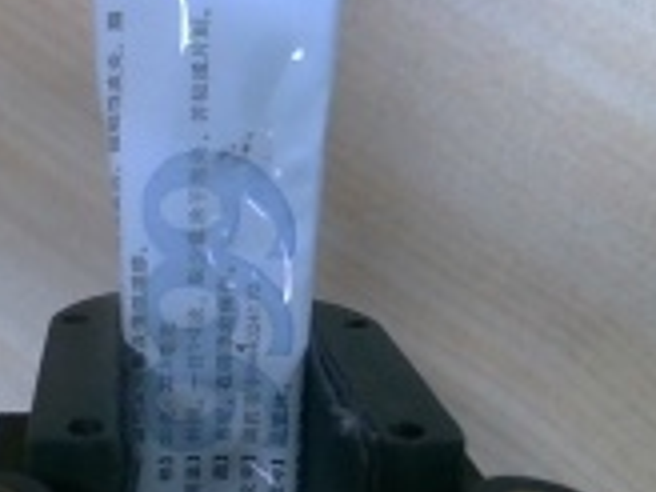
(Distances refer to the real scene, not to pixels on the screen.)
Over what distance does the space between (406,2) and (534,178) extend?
32 millimetres

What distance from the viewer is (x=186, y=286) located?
86mm

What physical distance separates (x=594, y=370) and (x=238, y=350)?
0.074m

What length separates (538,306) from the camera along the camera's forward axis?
0.142 meters

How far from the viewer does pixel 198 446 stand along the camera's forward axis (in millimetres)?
90

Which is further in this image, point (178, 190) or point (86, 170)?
point (86, 170)

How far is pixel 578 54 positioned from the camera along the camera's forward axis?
13.5 centimetres

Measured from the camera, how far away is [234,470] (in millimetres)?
91

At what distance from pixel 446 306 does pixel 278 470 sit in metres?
0.057

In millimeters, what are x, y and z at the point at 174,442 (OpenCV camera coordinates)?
(-16, 21, 89)

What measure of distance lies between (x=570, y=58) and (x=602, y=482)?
6.5 cm

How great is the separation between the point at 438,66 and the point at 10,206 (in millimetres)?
70

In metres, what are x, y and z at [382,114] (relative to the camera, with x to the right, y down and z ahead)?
(0.007, -0.019, 0.137)

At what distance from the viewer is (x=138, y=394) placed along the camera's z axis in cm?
8.8

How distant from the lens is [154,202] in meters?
0.084

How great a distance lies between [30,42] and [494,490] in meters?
0.099

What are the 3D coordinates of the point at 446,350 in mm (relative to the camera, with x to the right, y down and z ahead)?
(18, 17, 143)

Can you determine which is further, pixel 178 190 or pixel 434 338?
pixel 434 338

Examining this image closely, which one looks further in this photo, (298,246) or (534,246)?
(534,246)

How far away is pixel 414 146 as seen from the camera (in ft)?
0.452

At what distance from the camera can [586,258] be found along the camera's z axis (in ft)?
0.460
